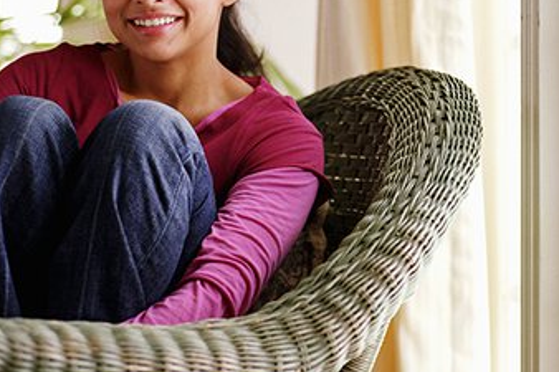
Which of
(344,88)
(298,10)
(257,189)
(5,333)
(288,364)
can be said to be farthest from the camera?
(298,10)

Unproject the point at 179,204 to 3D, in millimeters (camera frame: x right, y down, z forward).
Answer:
(-117, 21, 1388)

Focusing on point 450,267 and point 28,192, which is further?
point 450,267

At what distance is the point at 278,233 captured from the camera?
1509mm

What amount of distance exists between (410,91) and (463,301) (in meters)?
0.53

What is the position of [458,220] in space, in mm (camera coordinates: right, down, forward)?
(315, 61, 2046)

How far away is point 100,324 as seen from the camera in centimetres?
110

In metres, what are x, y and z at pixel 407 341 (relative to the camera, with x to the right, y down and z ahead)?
(0.23, 0.28, 2.11)

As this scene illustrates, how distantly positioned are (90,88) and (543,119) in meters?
0.77

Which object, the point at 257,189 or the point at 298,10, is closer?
the point at 257,189

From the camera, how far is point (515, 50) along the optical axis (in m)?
2.18

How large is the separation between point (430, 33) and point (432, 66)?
62mm

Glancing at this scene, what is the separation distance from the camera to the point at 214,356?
114cm

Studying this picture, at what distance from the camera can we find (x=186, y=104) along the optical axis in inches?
70.6

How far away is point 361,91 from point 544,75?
38 cm

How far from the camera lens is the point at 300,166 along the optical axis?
1596 millimetres

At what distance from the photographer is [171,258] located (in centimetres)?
138

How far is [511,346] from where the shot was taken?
217 cm

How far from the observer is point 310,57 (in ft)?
10.0

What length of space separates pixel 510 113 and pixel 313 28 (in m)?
1.04

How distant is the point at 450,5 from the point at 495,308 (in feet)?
1.85

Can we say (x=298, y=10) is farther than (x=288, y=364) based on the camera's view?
Yes

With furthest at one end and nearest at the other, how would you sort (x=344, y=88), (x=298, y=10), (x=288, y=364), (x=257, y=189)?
(x=298, y=10) > (x=344, y=88) > (x=257, y=189) > (x=288, y=364)
